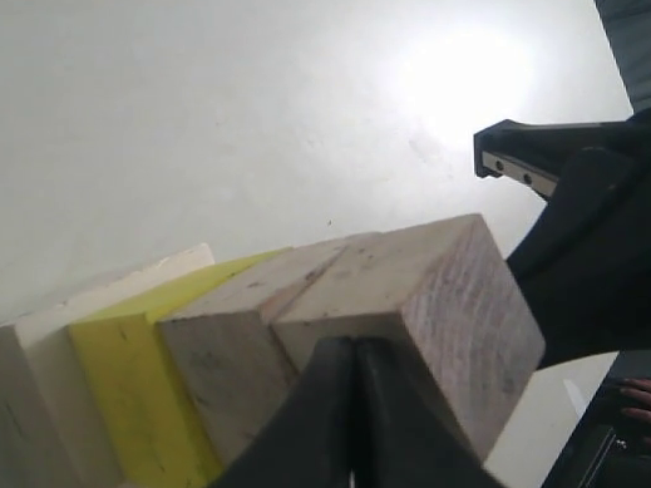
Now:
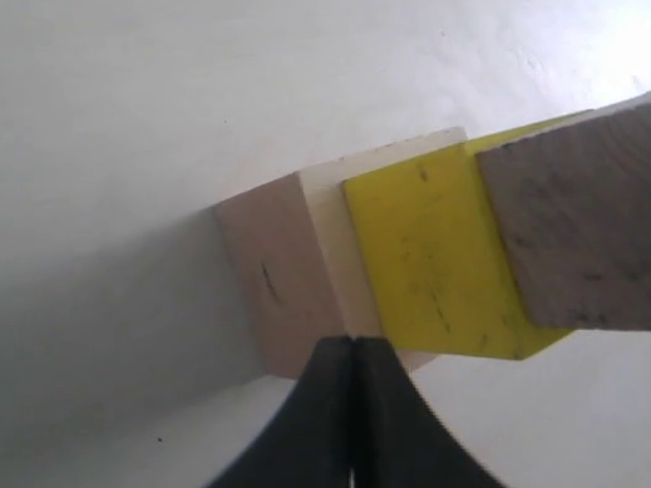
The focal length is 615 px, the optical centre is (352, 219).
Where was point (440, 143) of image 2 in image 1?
[178, 267]
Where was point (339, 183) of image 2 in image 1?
[62, 329]
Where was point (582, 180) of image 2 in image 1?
[227, 359]
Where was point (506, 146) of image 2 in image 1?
[174, 321]
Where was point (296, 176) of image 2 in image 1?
[13, 328]
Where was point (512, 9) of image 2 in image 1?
[288, 93]
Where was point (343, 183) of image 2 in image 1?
[66, 328]
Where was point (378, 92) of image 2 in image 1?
[148, 190]
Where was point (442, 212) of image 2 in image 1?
[141, 369]
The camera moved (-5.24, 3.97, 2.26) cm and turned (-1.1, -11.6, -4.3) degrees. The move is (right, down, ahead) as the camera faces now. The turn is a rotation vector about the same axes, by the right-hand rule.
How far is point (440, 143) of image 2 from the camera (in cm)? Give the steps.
Same point in image 1: (178, 267)
Lens distortion: small
Without the rotation = (178, 267) rotated by (1.1, 11.6, 4.3) degrees = (304, 245)
Disparity in x = 304 − 440 = -136 px
Pixels from centre = 304 − 352 = -48 px
Depth = (focal length × move right − pixels from centre × move ahead) / disparity = (615 × (-5.24) − (-48) × 2.26) / (-136) = (-3222.6 − (-108.48)) / (-136) = -3114.12 / (-136) = 22.9 cm
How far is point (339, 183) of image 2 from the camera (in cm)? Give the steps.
Same point in image 1: (62, 329)
Lens distortion: small
Without the rotation = (62, 329) rotated by (1.1, 11.6, 4.3) degrees = (197, 294)
Disparity in x = 197 − 339 = -142 px
Pixels from centre = 197 − 352 = -155 px
Depth = (focal length × move right − pixels from centre × move ahead) / disparity = (615 × (-5.24) − (-155) × 2.26) / (-142) = (-3222.6 − (-350.3)) / (-142) = -2872.3 / (-142) = 20.2 cm
